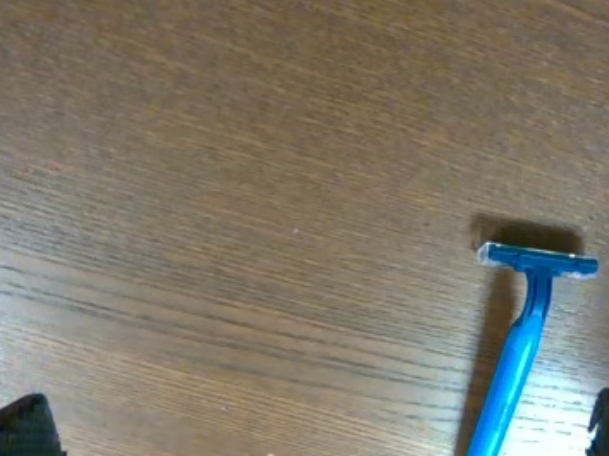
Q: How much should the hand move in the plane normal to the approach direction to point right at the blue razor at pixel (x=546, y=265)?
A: Move the gripper 79 millimeters to the right and 31 millimeters down.
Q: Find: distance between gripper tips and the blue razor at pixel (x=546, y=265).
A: 137 millimeters away.
